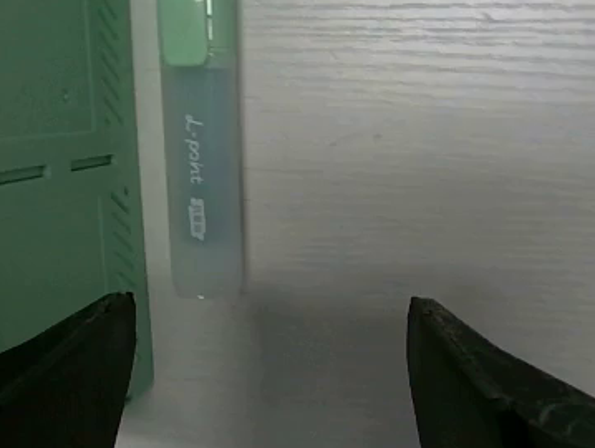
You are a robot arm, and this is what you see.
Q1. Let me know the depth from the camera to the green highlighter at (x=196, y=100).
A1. The camera is 19.5 centimeters from the green highlighter at (x=196, y=100).

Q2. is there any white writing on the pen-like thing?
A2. yes, there is.

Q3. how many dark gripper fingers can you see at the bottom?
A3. there are two dark gripper fingers.

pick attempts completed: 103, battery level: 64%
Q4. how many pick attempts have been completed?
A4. 103 pick attempts have been completed.

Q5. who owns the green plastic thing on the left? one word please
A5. unknown

